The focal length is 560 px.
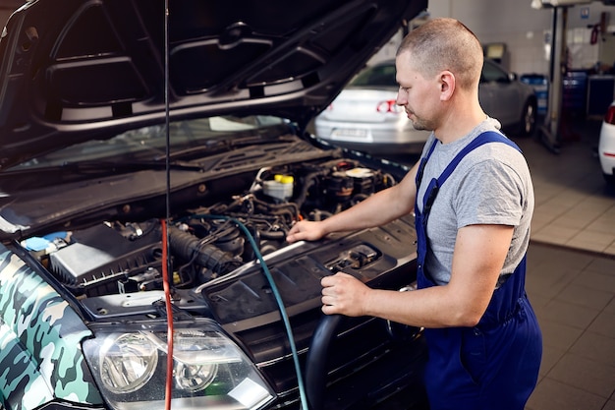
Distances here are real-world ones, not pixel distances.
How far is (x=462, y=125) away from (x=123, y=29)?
1.29 meters

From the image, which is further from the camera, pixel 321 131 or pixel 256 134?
pixel 321 131

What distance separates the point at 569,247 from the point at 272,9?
3.21 m

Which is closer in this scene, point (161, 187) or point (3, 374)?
point (3, 374)

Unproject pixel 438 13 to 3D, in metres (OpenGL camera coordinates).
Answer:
(2.93, 4.28, -12.62)

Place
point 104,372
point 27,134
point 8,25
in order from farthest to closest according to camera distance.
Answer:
1. point 27,134
2. point 8,25
3. point 104,372

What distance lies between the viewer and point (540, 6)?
23.9 ft

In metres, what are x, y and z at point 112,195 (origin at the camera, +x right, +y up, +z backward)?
(-0.76, 0.04, -2.21)

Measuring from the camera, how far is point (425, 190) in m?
1.62

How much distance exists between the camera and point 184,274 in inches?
77.5

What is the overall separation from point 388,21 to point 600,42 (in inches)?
392

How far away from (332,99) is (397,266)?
1432mm

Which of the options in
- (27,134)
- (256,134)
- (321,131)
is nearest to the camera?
(27,134)

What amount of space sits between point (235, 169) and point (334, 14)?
83 cm

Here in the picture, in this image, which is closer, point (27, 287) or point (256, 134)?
point (27, 287)

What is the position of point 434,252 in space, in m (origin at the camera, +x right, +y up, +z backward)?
(0.36, -0.13, -1.60)

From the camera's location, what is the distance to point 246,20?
92.2 inches

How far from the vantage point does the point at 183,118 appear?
2.54 metres

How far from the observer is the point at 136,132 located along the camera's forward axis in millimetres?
2691

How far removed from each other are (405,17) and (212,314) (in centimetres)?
181

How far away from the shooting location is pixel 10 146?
210cm

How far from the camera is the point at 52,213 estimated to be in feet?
6.63

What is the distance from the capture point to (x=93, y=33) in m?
2.02
